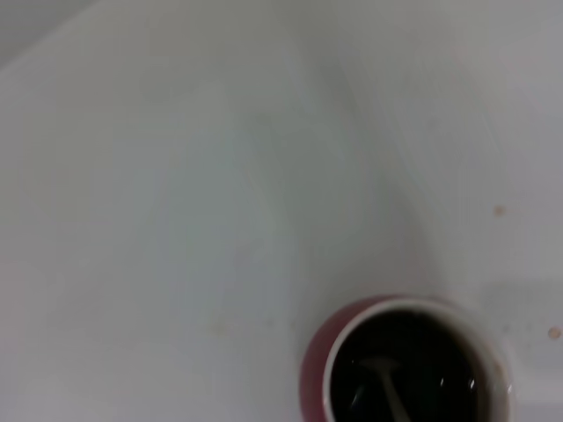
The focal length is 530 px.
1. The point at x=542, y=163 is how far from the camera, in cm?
33.7 cm.
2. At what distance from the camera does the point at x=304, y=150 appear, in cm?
33.4 cm.
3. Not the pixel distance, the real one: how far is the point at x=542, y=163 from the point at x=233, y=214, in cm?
19.5 cm.
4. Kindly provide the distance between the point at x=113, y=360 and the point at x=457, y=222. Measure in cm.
21.6 cm.
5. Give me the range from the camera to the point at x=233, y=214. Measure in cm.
32.2 cm.
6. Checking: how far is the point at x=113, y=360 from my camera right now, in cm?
29.8 cm.
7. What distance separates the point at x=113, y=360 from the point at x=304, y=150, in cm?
16.6 cm.
